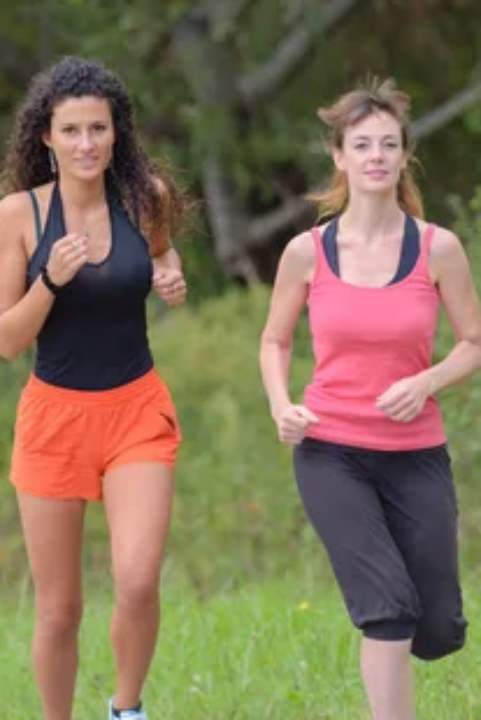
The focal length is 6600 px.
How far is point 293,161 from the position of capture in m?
54.3

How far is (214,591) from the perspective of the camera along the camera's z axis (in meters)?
42.6

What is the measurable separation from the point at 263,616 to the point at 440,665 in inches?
194

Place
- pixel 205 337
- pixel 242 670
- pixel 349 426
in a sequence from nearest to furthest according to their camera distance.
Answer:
pixel 349 426, pixel 242 670, pixel 205 337

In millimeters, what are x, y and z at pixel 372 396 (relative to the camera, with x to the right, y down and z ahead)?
(376, 102, 18752)

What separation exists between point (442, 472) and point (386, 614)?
642mm

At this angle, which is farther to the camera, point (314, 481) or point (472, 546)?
point (472, 546)

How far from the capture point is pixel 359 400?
18.8 metres

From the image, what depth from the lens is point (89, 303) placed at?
18.8 m

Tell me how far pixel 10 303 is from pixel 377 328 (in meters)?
1.07

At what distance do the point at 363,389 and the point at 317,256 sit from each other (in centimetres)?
58

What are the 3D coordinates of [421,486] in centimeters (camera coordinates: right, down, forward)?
(52, 37, 1907)

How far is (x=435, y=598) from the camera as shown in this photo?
63.2 ft

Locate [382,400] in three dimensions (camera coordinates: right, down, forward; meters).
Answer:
(0.40, 0.11, 18.47)

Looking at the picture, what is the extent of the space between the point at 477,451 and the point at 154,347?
34.6ft

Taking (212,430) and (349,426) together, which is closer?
(349,426)

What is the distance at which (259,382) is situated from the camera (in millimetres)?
48631

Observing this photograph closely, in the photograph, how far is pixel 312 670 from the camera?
27511 millimetres

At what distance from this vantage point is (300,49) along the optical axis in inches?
2038

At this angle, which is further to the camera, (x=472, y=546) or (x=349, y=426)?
(x=472, y=546)

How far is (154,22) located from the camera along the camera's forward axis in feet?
170

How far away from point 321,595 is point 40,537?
51.0ft

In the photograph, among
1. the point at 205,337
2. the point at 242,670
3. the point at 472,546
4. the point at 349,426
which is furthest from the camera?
the point at 205,337
